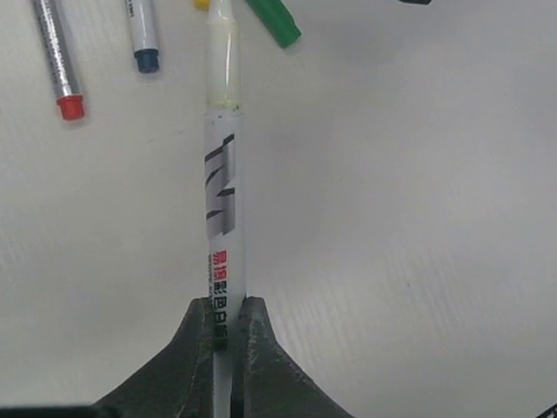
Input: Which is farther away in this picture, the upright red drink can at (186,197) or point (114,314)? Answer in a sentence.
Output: This photo doesn't show any upright red drink can.
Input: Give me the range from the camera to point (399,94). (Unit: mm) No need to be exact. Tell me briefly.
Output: Roughly 275 mm.
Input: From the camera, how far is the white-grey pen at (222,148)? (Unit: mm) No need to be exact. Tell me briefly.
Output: Close to 125 mm.
